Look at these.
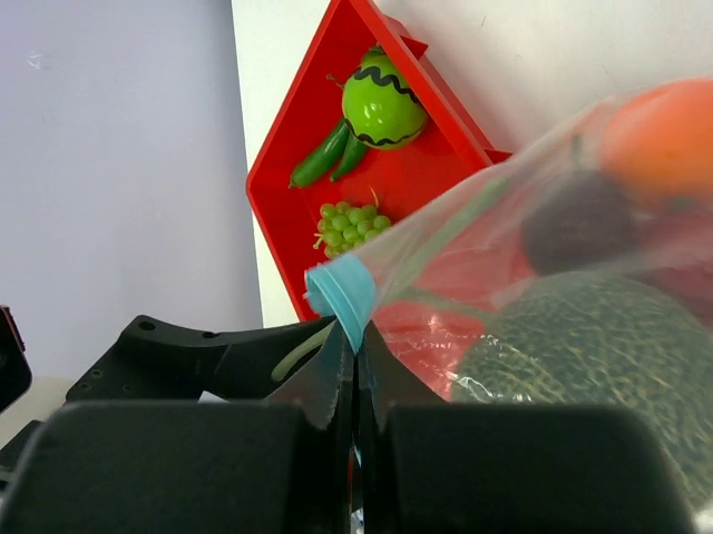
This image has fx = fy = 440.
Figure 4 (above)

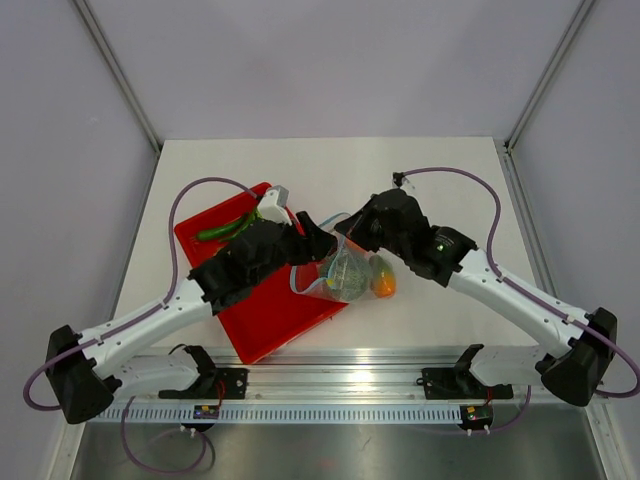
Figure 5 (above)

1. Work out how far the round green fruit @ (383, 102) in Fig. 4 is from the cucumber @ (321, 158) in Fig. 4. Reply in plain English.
The real-world distance between the round green fruit @ (383, 102) in Fig. 4 and the cucumber @ (321, 158) in Fig. 4 is approximately 6.4 inches.
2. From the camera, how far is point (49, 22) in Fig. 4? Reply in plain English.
The z-distance from the camera to point (49, 22) in Fig. 4 is 23.5 inches.
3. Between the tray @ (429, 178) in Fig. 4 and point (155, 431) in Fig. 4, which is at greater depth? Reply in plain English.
Looking at the tray @ (429, 178) in Fig. 4 and point (155, 431) in Fig. 4, the one further back is the tray @ (429, 178) in Fig. 4.
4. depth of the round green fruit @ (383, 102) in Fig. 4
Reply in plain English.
The distance between the lens and the round green fruit @ (383, 102) in Fig. 4 is 14.9 inches.
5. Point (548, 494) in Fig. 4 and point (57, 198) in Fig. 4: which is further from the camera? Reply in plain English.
Looking at point (548, 494) in Fig. 4 and point (57, 198) in Fig. 4, the one further back is point (57, 198) in Fig. 4.
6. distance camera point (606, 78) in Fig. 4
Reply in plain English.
The camera sees point (606, 78) in Fig. 4 at a depth of 12.2 inches.
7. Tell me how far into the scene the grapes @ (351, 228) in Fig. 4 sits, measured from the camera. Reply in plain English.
From where the picture was taken, the grapes @ (351, 228) in Fig. 4 is about 18.9 inches away.
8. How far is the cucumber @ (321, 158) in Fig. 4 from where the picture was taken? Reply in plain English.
The camera is separated from the cucumber @ (321, 158) in Fig. 4 by 20.7 inches.
